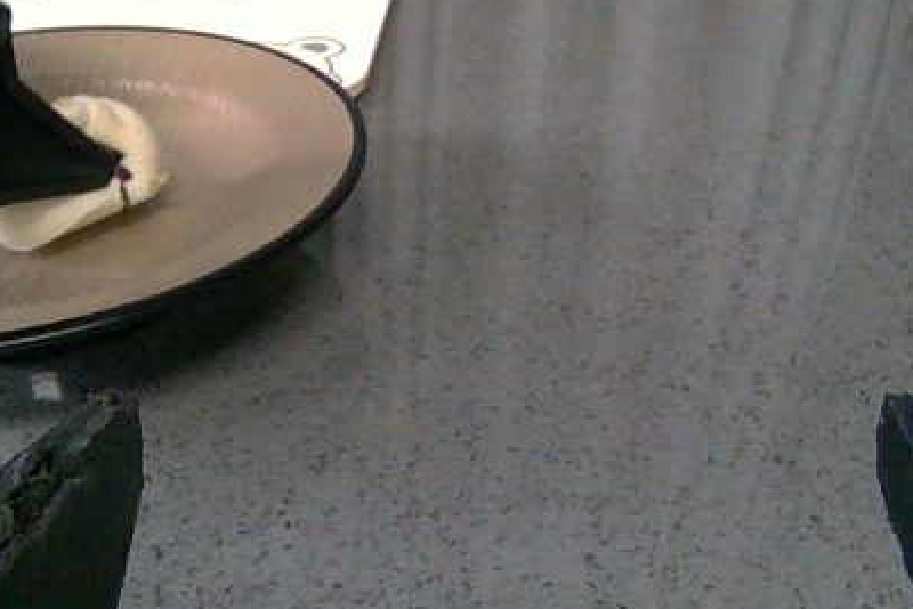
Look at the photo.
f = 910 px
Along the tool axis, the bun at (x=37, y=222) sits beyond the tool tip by 18.4 cm.
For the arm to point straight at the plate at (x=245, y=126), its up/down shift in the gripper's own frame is 7.8 cm down.
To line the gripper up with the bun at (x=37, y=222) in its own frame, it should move 13.5 cm to the left and 8.3 cm down.
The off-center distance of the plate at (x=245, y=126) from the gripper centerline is 7.6 cm to the left.
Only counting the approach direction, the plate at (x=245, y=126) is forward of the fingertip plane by 24.9 cm.
